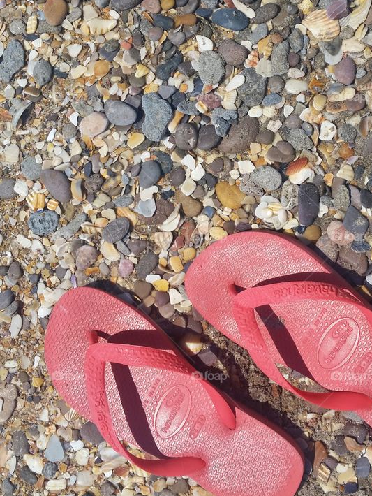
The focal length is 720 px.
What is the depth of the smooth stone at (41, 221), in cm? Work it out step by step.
Edges: (27, 223), (58, 223)
Actual span ≈ 2.6 cm
Span in pixels = 58 − 27 = 31 px
Depth = focal length × actual span / span in pixels = 720 × 2.6 / 31 = 60.4 cm
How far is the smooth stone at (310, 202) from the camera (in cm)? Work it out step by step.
Edges: (307, 182), (307, 227)
Actual span ≈ 3.6 cm
Span in pixels = 227 − 182 = 45 px
Depth = focal length × actual span / span in pixels = 720 × 3.6 / 45 = 57.6 cm
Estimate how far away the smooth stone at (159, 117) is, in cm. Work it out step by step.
Edges: (156, 93), (155, 143)
Actual span ≈ 4.1 cm
Span in pixels = √((156 − 155)² + (143 − 93)²) = 50 px
Depth = focal length × actual span / span in pixels = 720 × 4.1 / 50 = 59.0 cm
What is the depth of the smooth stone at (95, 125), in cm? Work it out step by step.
Edges: (80, 132), (106, 118)
Actual span ≈ 2.5 cm
Span in pixels = √((106 − 80)² + (132 − 118)²) = 30 px
Depth = focal length × actual span / span in pixels = 720 × 2.5 / 30 = 60.0 cm
